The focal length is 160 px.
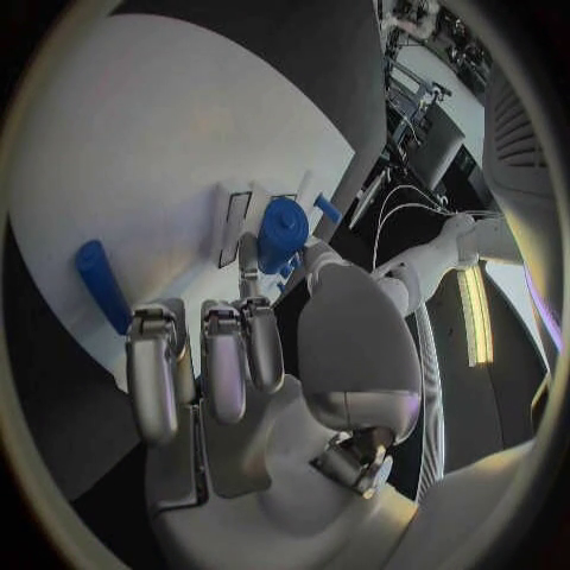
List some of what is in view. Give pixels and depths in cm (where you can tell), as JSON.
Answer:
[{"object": "slot frames", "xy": [234, 221], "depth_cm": 10.4}, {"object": "blue cylinder", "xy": [99, 284]}]

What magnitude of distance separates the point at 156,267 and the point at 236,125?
84mm

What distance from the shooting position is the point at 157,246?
76 mm

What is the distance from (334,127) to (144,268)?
208mm

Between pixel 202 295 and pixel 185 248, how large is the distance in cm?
5.9

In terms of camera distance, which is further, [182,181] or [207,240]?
[207,240]

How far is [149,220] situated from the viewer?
0.063 metres

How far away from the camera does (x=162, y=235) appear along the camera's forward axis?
0.247 feet

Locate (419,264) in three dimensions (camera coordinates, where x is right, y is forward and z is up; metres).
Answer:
(0.307, 0.273, 0.036)

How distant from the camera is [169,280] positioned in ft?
0.324

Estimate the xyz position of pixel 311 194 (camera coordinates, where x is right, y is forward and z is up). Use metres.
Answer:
(0.041, 0.200, 0.097)

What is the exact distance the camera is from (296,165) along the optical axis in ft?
0.452

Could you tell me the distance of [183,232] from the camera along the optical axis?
0.286 ft

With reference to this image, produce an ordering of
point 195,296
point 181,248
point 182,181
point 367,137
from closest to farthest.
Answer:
point 182,181
point 181,248
point 195,296
point 367,137

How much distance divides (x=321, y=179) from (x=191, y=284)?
0.623 feet

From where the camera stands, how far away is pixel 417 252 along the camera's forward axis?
28.6cm

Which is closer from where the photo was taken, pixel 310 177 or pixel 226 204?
pixel 226 204

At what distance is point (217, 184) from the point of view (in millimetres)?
88
